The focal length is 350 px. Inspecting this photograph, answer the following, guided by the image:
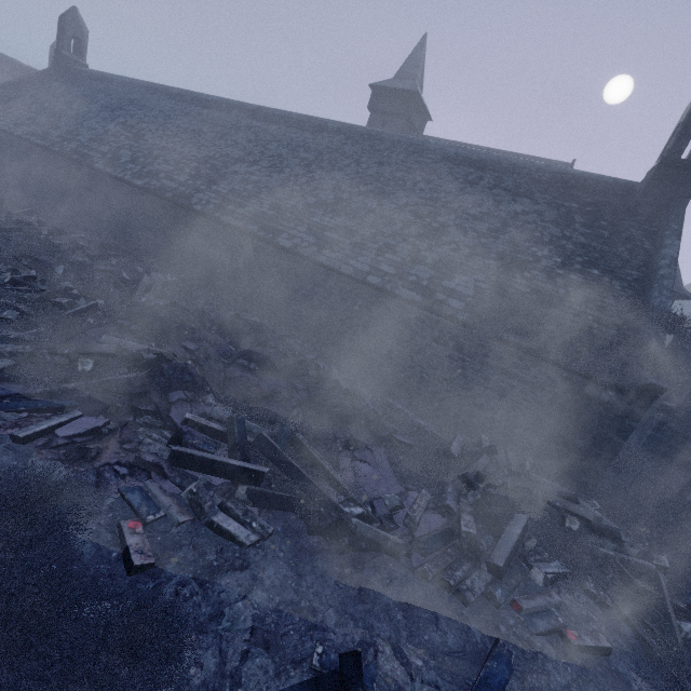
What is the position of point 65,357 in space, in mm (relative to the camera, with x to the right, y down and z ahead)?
(-4682, 207, 5773)

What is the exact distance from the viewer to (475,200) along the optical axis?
1279 cm

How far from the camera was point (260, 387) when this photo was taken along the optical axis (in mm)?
7438

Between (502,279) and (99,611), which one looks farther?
(502,279)

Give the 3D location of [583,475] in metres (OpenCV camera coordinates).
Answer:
(5.86, 3.20, 8.50)

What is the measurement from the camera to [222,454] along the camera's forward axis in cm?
539

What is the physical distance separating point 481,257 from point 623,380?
514 centimetres

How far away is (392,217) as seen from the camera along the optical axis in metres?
12.6

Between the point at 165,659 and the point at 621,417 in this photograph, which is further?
the point at 621,417

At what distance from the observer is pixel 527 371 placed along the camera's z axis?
9.14m

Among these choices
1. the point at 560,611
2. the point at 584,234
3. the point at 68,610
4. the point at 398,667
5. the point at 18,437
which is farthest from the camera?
the point at 584,234

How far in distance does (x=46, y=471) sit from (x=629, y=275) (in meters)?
13.6

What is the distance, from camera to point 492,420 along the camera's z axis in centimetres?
969

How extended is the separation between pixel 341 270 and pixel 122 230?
12.7 m

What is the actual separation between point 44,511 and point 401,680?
412cm

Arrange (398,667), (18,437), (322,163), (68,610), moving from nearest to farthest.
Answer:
(68,610), (398,667), (18,437), (322,163)

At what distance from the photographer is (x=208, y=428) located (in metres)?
5.47

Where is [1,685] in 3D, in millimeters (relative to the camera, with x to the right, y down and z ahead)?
(-2385, 2355, 2396)

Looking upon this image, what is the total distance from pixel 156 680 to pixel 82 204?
2249 centimetres

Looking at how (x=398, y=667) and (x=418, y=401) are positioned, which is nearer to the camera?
(x=398, y=667)

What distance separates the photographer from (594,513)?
663cm

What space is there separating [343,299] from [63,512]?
29.4 ft

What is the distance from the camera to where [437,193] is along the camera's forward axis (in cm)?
1324
